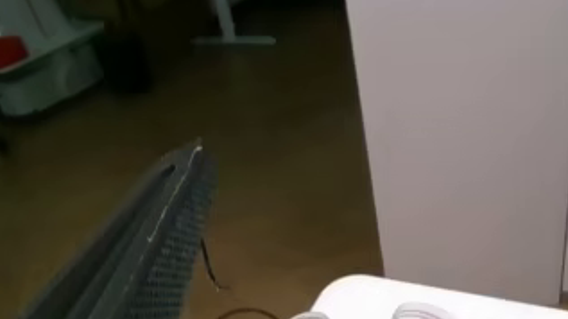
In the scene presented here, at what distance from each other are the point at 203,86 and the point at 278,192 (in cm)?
105.5

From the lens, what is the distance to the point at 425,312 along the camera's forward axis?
0.833 feet

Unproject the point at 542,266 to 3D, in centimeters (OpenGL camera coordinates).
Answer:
(55.9, -23.2, -117.9)

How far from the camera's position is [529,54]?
947 mm

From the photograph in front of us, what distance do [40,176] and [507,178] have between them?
1943 millimetres

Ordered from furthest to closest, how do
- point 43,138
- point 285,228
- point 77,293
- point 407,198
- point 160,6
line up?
point 160,6
point 43,138
point 285,228
point 407,198
point 77,293

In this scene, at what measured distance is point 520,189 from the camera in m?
1.088

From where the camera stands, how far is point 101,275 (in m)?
0.088

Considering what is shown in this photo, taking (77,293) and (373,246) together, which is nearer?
(77,293)

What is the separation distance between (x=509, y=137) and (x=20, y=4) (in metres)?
2.742

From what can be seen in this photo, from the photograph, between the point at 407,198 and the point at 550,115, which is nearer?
the point at 550,115

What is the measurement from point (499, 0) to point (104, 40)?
2558 mm

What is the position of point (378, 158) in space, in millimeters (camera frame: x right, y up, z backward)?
(182, 1, -1083)

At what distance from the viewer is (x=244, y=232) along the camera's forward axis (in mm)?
1853

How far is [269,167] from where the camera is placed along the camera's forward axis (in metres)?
2.142

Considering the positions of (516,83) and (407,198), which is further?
(407,198)

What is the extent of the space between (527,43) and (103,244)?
0.976 meters

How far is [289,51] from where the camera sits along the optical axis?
120.06 inches

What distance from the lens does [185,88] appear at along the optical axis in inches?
114.07

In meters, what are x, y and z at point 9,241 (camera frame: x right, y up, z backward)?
(-0.904, -0.278, -2.104)

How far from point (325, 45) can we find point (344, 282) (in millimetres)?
2644

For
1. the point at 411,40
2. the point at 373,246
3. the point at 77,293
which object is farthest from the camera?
the point at 373,246

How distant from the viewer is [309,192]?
1960 millimetres
